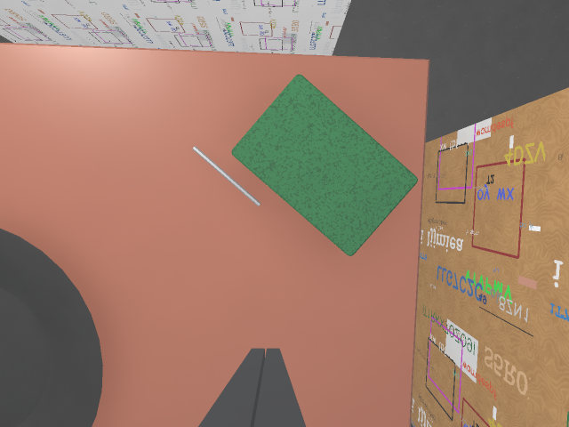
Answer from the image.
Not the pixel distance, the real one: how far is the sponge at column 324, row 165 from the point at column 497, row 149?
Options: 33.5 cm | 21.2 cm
33.5 cm
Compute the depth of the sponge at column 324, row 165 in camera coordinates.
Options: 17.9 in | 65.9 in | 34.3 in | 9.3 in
9.3 in
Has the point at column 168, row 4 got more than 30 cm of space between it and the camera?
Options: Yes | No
Yes
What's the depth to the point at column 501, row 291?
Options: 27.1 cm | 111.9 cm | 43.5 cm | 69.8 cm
43.5 cm
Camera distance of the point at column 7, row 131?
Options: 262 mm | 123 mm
262 mm
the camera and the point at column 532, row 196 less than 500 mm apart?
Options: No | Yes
Yes
